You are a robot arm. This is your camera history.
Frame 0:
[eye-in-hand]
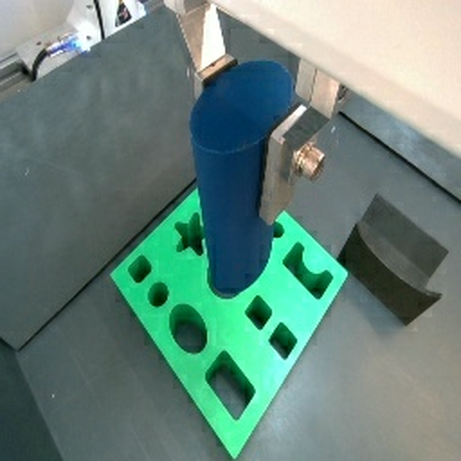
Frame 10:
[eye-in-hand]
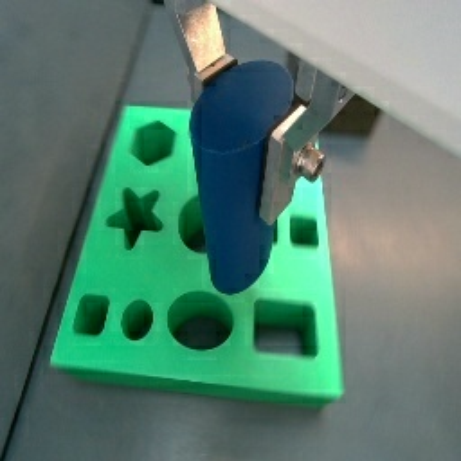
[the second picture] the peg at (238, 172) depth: 120 mm.
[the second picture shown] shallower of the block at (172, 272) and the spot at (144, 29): The block at (172, 272).
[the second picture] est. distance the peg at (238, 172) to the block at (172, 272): 151 mm.
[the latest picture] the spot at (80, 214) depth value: 334 mm.
